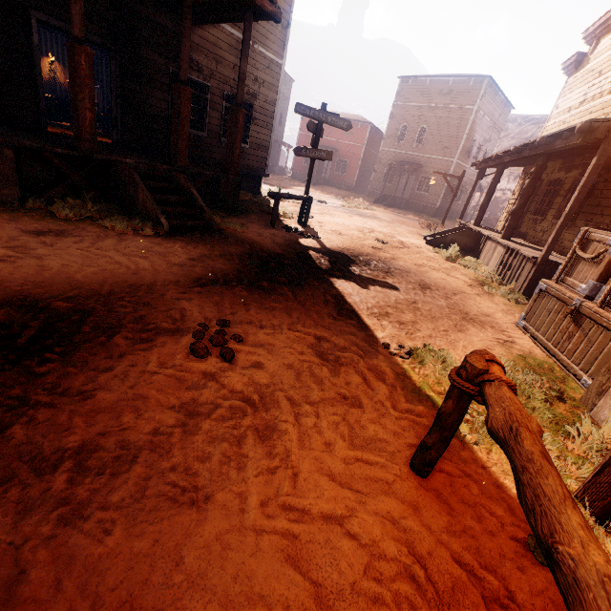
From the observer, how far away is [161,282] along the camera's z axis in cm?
380

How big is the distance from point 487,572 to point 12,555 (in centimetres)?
220

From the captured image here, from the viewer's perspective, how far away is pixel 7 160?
498 cm

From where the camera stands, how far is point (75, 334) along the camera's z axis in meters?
2.57

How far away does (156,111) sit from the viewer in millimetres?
8977

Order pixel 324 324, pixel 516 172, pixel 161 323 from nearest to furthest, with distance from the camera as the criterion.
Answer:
1. pixel 161 323
2. pixel 324 324
3. pixel 516 172

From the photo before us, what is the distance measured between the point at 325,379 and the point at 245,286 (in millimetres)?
2060

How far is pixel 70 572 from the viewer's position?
1.24 meters

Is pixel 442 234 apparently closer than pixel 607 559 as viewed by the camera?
No

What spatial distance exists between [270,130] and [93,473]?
1372cm

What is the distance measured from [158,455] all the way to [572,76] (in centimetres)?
1926

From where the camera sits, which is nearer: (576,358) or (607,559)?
(607,559)

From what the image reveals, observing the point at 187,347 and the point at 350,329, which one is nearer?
the point at 187,347

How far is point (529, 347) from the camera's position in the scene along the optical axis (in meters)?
4.56

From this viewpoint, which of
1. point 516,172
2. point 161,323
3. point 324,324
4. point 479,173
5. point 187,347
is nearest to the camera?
point 187,347

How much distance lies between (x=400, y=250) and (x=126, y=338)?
27.6ft

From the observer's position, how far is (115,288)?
3408 millimetres

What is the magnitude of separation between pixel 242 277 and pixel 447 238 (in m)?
9.99

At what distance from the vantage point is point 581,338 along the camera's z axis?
3969 millimetres

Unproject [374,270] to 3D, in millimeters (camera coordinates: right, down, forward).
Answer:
(1516, -763, 6691)

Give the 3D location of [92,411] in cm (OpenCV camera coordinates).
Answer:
(-134, 67, 192)

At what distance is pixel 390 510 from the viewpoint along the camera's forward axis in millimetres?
1774

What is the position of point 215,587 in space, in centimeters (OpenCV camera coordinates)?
(-38, 120, 130)
